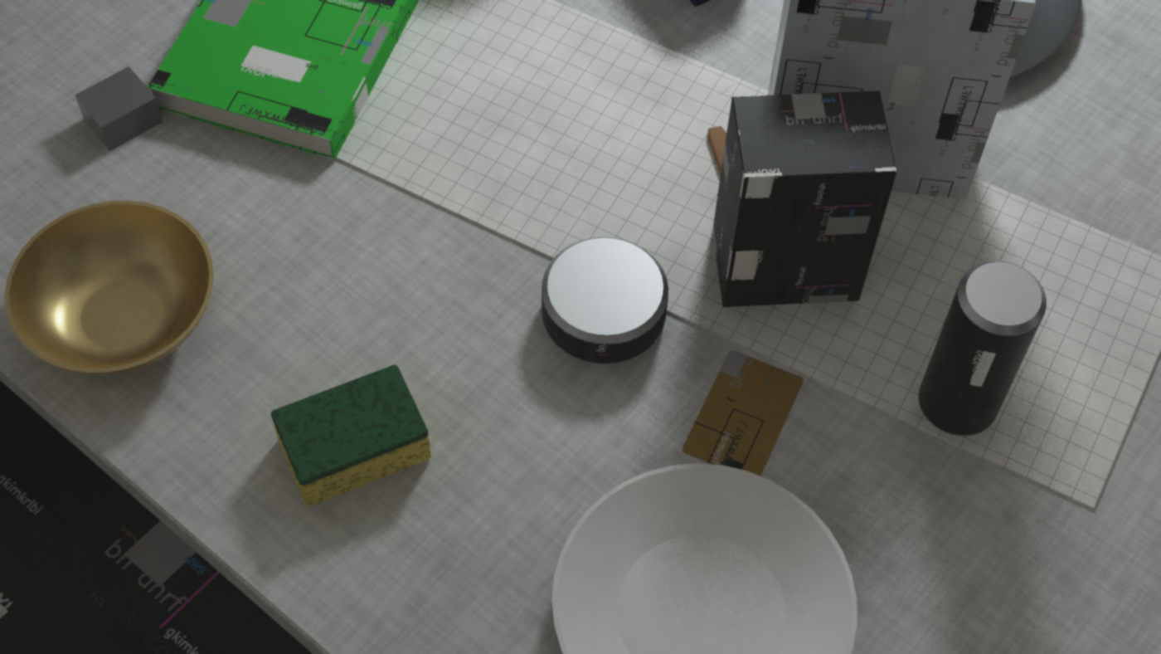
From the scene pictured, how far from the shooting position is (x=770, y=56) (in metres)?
1.278

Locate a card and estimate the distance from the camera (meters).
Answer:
(743, 414), 1.112 meters

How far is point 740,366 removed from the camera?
1.131m

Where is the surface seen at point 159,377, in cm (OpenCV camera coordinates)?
(-28.0, 3.3, 112.0)

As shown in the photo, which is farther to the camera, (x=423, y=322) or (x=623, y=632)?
(x=423, y=322)

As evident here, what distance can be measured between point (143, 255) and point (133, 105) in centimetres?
12.1

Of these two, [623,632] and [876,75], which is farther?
[876,75]

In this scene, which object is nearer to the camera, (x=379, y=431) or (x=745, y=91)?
(x=379, y=431)

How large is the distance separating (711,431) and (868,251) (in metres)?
0.157

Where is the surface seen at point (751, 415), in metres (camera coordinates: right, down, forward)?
(0.113, 0.058, 1.112)

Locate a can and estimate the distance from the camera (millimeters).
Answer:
(981, 347), 1010 millimeters

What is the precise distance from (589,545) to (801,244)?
24.0 centimetres

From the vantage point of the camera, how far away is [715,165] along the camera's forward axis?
1219 mm

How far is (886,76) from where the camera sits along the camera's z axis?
110.7 cm

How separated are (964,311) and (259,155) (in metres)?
0.523

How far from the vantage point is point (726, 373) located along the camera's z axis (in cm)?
112.8

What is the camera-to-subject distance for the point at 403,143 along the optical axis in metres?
1.225

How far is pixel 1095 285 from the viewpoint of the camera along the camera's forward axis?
46.05 inches

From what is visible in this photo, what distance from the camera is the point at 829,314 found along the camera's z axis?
1153mm
